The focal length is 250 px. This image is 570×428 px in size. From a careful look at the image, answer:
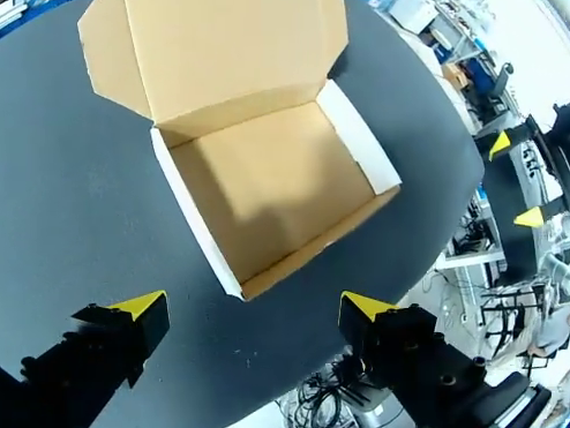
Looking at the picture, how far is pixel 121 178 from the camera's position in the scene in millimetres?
173

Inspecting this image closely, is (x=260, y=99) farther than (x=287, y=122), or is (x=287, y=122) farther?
(x=287, y=122)

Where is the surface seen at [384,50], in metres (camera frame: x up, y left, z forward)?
(0.341, -0.225, 0.401)

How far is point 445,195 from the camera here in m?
0.336

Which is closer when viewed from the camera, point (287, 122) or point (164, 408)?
point (164, 408)

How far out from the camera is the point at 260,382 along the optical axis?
0.574 feet

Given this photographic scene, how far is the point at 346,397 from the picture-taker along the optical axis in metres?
0.797

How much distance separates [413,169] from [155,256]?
336mm

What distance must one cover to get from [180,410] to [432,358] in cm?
20.2

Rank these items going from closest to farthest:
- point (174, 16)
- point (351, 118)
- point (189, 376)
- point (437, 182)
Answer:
point (174, 16) < point (189, 376) < point (351, 118) < point (437, 182)

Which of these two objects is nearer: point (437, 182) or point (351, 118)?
point (351, 118)

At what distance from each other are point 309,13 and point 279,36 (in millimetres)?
53

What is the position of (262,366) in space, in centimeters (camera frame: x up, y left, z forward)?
(-13.1, 1.5, 18.0)

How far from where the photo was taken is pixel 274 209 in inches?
8.47

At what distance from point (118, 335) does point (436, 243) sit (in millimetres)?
362

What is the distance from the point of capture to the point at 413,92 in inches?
15.17

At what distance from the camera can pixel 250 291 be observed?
166 mm

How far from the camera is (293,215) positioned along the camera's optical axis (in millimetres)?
221

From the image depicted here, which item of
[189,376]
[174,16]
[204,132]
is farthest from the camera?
[204,132]

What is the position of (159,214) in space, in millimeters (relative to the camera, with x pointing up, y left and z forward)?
(0, 101, 179)

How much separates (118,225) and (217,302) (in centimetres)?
10.3

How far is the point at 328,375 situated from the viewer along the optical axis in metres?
0.843

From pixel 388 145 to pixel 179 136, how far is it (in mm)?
259
